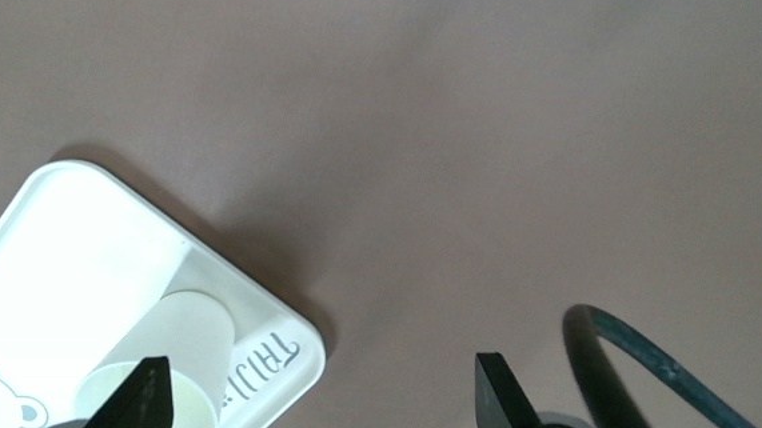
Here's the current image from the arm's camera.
The axial distance from the jaws to the cup is 0.129 meters.
Centering the tool tip on the cup calls for a sideways translation of 0.085 meters left.
